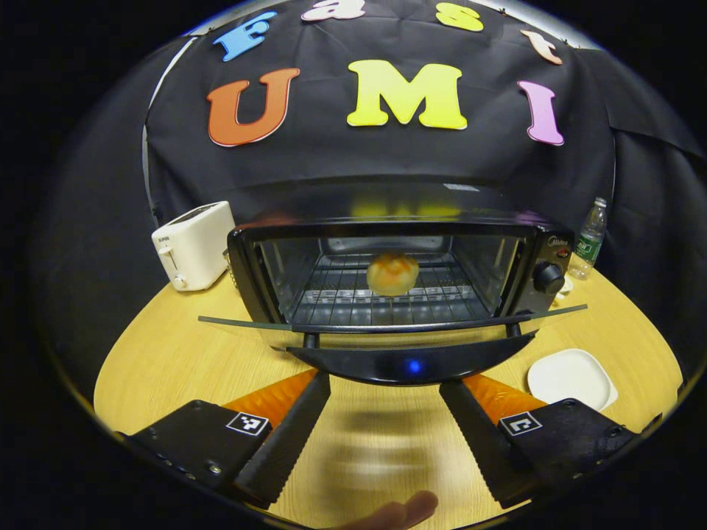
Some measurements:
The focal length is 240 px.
1. I need the width of the bun. Give it in mm. Leave out the unit.
61
2. the depth at the white plate at (566,374) (mm)? Leave out the unit.
207
3. Distance of the bun from the lens (mm)? Leave out the unit.
269
